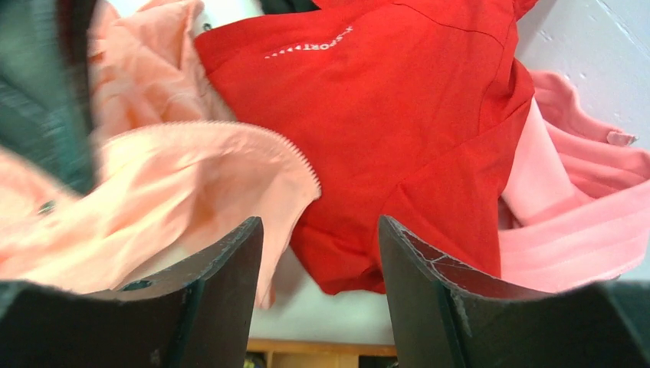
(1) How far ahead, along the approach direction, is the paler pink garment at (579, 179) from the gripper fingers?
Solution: 122 millimetres
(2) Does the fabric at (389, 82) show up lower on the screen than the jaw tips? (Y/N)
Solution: N
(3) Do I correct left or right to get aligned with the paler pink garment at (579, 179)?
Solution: Right
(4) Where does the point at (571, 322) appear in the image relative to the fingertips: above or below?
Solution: Below
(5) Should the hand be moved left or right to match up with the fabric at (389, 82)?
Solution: Right
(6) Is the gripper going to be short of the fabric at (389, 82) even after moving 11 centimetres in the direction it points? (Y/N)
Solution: Y
